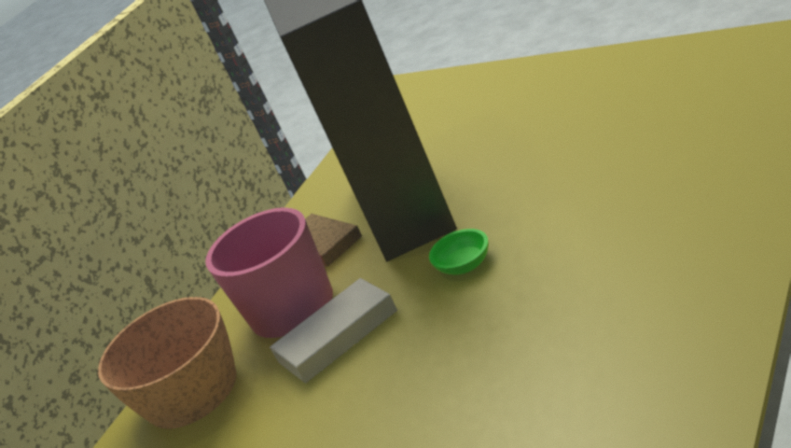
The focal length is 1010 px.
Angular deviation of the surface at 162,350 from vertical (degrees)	15°
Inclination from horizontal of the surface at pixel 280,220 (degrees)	86°
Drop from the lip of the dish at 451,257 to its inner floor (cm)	1.2 cm
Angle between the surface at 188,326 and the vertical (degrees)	13°
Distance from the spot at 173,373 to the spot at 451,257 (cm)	25.0 cm
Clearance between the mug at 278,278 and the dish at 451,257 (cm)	9.4 cm
